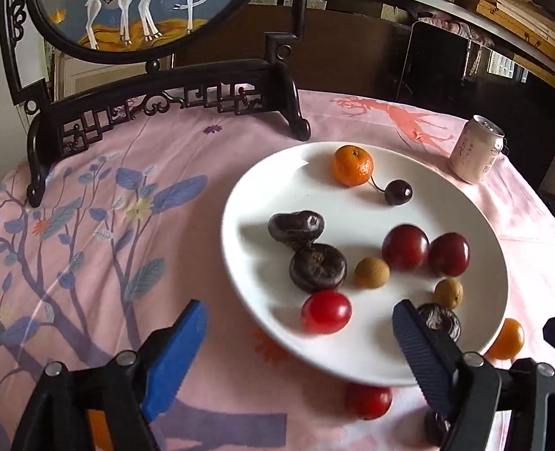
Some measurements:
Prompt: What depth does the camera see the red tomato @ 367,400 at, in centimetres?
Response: 13.4 cm.

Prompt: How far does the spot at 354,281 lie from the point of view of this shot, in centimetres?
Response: 21.2 cm.

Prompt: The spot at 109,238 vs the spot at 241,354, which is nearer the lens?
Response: The spot at 241,354.

